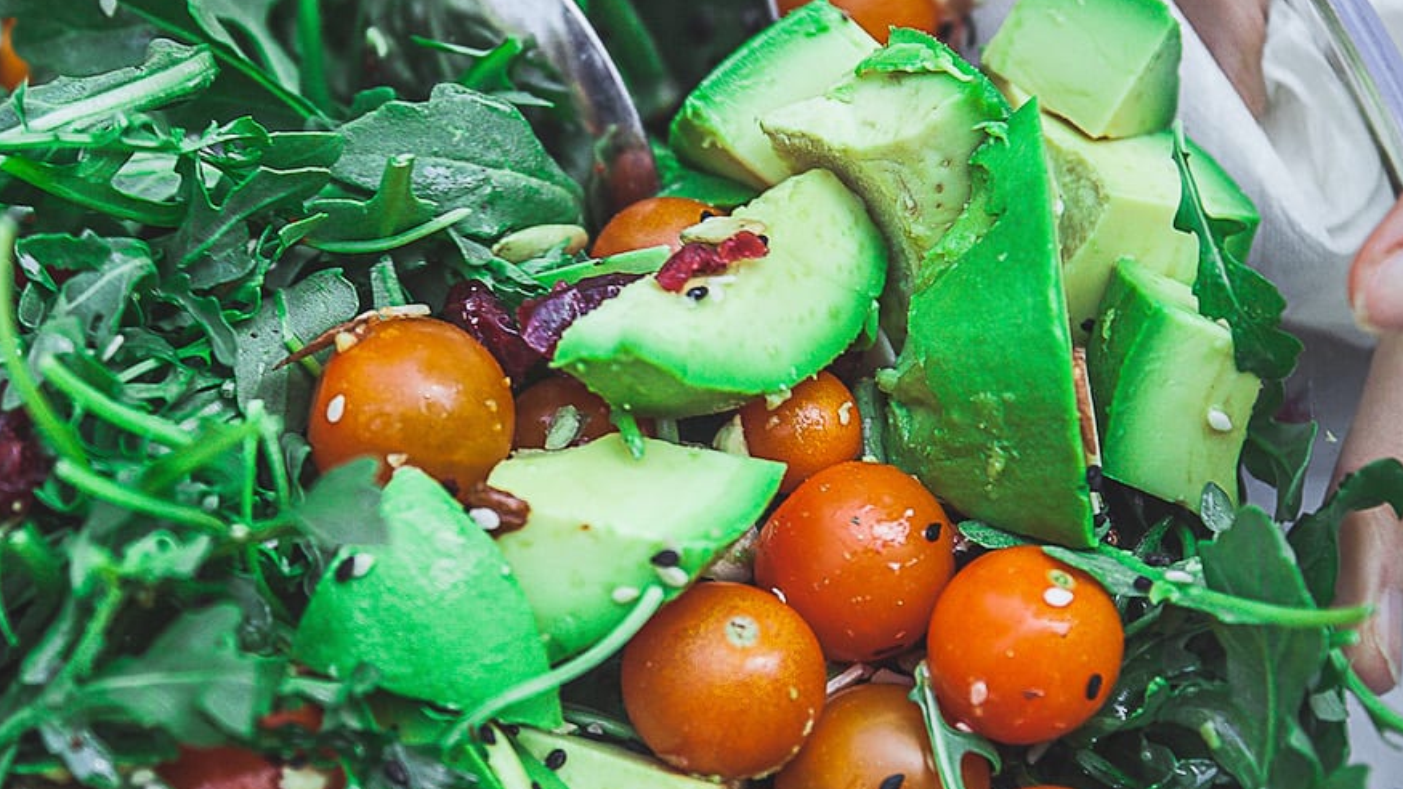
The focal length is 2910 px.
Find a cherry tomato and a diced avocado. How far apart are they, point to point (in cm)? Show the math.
Cherry tomato: pixel (725, 680), depth ≈ 35.0 cm
Diced avocado: pixel (996, 358), depth ≈ 35.7 cm
Offset in the image plane ≈ 5.1 cm
Depth offset = 35.7 - 35.0 = 0.7 cm
Distance = sqrt(offset in the image plane^2 + depth offset^2) = sqrt(5.1^2 + 0.7^2) = 5.1 cm
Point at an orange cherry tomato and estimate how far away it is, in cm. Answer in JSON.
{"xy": [871, 770], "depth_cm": 35.8}
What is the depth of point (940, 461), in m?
0.371
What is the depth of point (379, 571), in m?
0.338
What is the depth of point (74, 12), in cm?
40.2
